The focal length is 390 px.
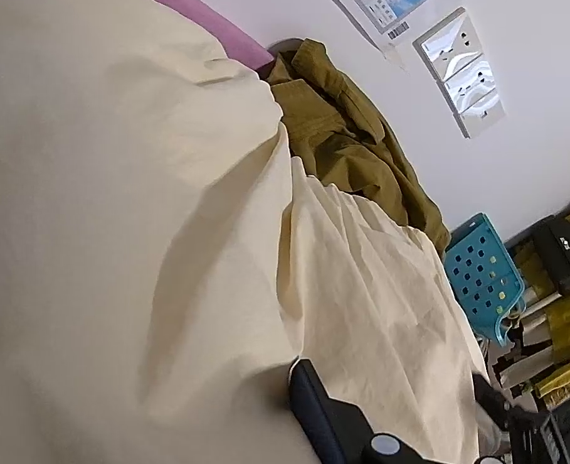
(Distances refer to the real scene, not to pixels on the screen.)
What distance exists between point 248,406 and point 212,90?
5.02 inches

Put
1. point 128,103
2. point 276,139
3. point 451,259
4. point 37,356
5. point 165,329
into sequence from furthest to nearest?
1. point 451,259
2. point 276,139
3. point 128,103
4. point 165,329
5. point 37,356

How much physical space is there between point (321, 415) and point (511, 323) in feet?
3.46

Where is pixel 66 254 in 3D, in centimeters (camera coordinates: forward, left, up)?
(7.4, 4.6, -0.4)

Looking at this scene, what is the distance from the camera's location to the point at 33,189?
0.07 metres

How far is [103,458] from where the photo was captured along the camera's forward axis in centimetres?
5.6

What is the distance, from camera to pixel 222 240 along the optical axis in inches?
4.63

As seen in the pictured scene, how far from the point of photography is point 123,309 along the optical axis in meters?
0.08

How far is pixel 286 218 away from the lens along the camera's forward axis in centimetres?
16.8

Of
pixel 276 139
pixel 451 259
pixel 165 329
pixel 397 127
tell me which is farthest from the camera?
pixel 451 259

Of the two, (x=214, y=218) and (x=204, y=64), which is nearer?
(x=214, y=218)

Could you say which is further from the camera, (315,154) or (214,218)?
(315,154)

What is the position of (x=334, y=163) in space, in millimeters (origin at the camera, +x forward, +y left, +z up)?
(374, -49, 66)

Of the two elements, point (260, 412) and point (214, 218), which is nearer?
point (260, 412)

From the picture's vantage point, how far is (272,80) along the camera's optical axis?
1.180 ft

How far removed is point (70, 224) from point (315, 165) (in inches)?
12.14

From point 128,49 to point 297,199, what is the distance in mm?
103

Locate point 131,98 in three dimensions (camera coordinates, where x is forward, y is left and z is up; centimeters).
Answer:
(11.5, 4.8, 4.5)

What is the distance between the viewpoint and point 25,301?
0.06 metres

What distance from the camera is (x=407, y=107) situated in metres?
0.50

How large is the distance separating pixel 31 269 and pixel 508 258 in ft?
3.03

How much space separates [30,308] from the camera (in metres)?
0.06

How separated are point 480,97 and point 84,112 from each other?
0.58m
